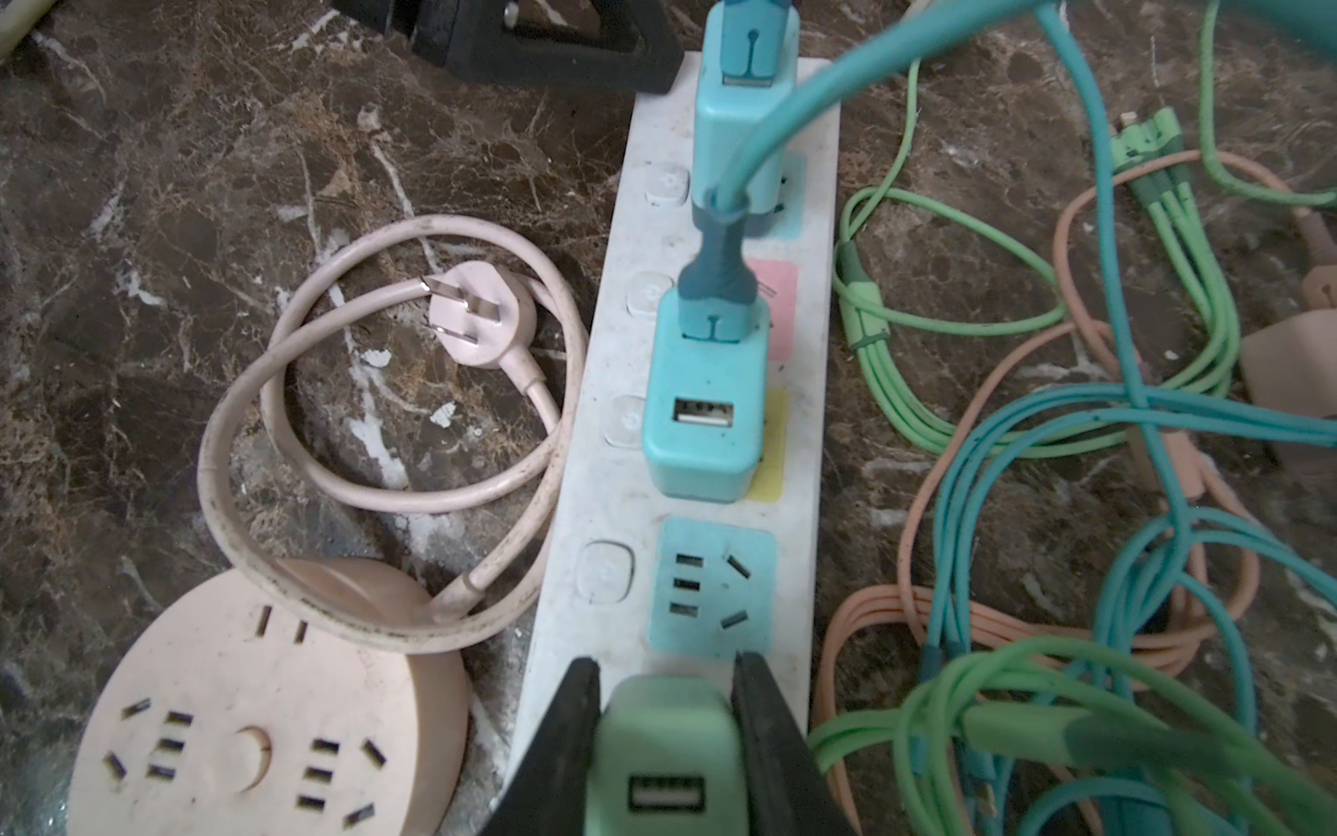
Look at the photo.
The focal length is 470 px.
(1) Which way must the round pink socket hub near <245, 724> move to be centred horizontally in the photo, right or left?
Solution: Right
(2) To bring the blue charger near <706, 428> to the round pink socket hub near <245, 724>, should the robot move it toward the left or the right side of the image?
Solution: Left
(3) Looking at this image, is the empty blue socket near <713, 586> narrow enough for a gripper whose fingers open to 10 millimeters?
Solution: No
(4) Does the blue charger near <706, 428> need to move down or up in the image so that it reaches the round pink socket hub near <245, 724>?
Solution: Down
